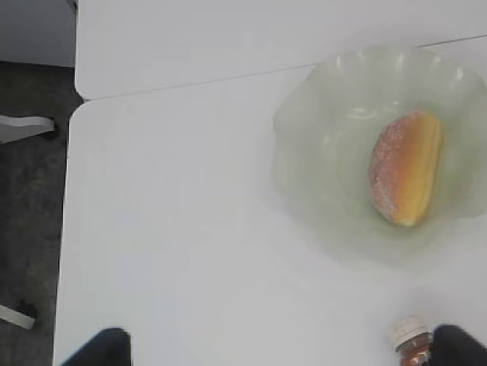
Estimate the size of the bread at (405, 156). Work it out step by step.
Real size ≈ 10.8 cm
Edge pixels: (392, 222), (414, 112)
Size in the image = √((414 - 392)² + (222 - 112)²) = 112 px
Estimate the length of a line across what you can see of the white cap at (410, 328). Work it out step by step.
Real size ≈ 3.0 cm
Edge pixels: (391, 338), (423, 322)
Size in the image = √((423 - 391)² + (338 - 322)²) = 36 px
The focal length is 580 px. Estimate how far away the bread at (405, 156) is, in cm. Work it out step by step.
Distance = focal length × real size / size in the image = 580 × 10.8 / 112 = 55.9 cm
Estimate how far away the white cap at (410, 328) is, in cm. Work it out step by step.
Distance = focal length × real size / size in the image = 580 × 3.0 / 36 = 48.3 cm
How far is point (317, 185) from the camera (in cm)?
58.3
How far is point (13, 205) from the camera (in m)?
1.541
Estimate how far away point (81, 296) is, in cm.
59.3
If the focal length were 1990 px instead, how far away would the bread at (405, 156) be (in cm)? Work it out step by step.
Distance = focal length × real size / size in the image = 1990 × 10.8 / 112 = 191.9 cm
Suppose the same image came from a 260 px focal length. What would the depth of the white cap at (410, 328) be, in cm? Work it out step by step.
Distance = focal length × real size / size in the image = 260 × 3.0 / 36 = 21.7 cm
